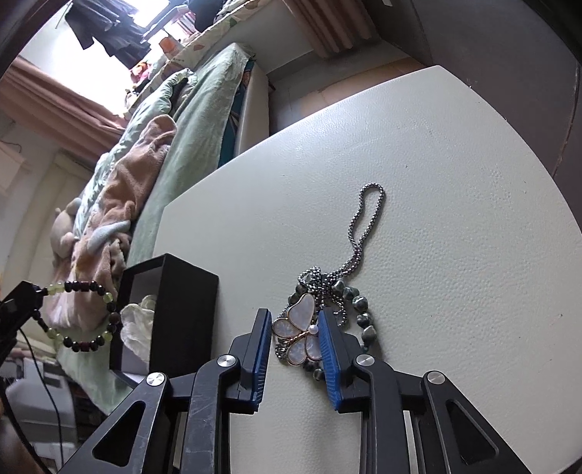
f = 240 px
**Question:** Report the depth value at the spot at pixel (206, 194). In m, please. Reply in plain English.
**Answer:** The z-distance from the camera to the spot at pixel (206, 194) is 0.284 m.

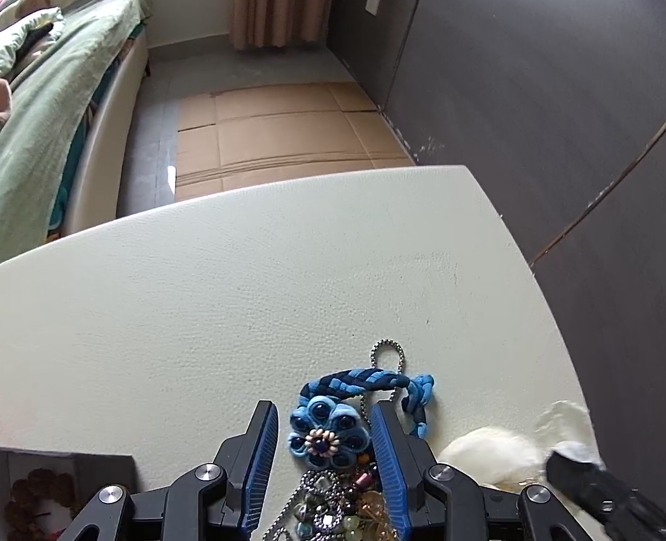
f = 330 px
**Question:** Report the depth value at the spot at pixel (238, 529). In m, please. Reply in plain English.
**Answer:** The z-distance from the camera to the spot at pixel (238, 529) is 0.053 m.

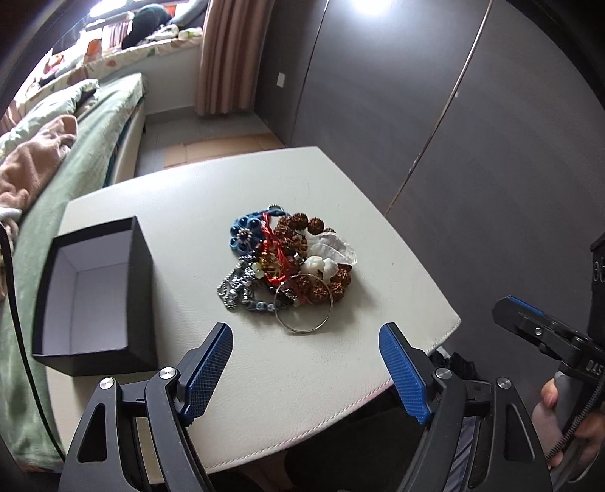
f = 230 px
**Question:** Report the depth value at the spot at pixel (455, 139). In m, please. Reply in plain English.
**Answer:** The z-distance from the camera to the spot at pixel (455, 139) is 0.425 m.

